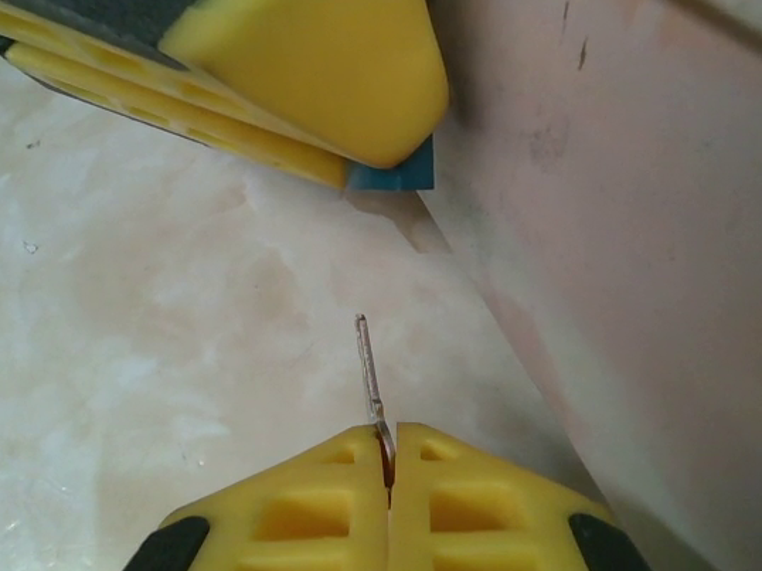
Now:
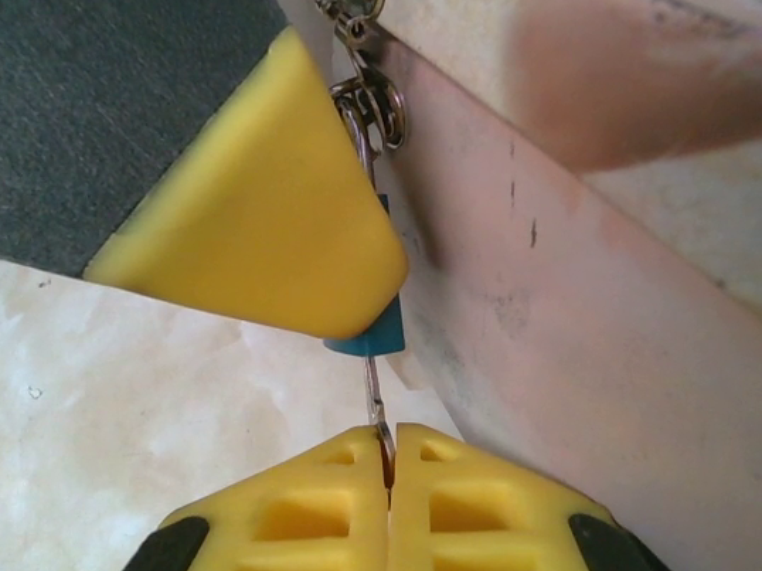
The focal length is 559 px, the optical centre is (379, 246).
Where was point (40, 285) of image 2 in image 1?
[28, 146]
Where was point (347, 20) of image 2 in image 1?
out of view
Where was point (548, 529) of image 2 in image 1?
on the gripper
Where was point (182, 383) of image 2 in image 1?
[186, 241]
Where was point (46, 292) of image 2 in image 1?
[34, 153]
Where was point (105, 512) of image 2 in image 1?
[113, 356]
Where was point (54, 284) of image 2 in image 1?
[44, 145]
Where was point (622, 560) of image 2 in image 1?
on the gripper
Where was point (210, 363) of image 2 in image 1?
[215, 224]
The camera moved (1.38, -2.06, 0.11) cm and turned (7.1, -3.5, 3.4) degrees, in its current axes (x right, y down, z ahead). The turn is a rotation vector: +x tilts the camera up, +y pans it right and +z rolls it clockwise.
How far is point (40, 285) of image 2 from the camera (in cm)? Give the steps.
In image 1: (28, 146)
Lens distortion: small
Corrected for the turn = (28, 146) rotated by (-7.1, 3.5, -3.4) degrees = (75, 237)
Disparity in y = 237 - 285 = -48 px
Pixels from centre = 237 - 246 = -9 px
Depth = (focal length * move down - pixels from centre * move ahead) / disparity = (559 * (-2.06) - (-9) * 0.11) / (-48) = (-1151.54 - (-0.99)) / (-48) = -1150.55 / (-48) = 24.0 cm
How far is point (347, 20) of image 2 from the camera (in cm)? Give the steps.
In image 1: out of view, so can't triangulate
Depth ~ 8.3 cm
